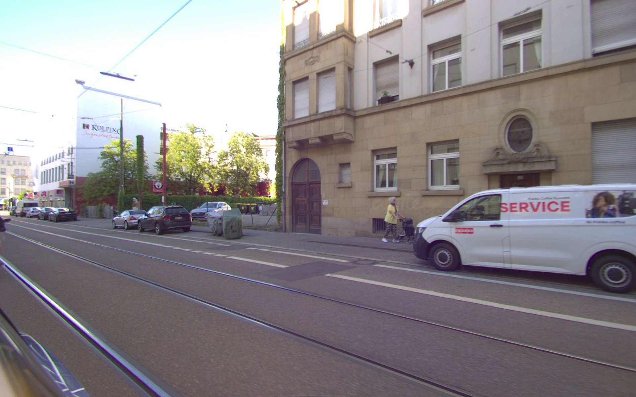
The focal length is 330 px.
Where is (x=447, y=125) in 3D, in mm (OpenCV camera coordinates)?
(4784, -2503, 11802)

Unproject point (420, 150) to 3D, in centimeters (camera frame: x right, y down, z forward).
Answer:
(405, -173, 1242)

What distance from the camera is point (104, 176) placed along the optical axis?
40980mm

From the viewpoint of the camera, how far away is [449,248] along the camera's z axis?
7.83 meters

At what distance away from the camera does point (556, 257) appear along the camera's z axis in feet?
21.2

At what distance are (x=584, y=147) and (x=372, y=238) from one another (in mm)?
7298

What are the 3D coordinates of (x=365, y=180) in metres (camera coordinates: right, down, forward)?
(2.21, -0.69, 14.04)

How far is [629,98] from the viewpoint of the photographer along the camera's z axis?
869 centimetres

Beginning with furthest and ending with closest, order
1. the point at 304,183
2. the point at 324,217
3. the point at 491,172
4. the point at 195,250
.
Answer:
the point at 304,183 > the point at 324,217 > the point at 195,250 > the point at 491,172

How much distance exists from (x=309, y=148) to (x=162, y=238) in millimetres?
8709

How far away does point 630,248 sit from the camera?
596 cm

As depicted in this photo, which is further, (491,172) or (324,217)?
(324,217)

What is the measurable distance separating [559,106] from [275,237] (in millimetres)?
11378

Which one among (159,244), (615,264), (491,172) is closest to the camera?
(615,264)

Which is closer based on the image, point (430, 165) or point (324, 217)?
point (430, 165)

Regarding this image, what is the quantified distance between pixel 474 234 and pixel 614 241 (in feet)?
7.60

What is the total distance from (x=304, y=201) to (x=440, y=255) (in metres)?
9.47

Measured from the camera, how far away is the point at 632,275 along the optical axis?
582 cm

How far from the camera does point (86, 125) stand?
44898mm

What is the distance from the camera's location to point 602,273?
6168mm

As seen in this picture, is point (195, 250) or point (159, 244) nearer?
point (195, 250)

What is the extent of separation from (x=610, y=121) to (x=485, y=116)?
3.17 metres

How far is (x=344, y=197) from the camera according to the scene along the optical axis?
14.7 metres
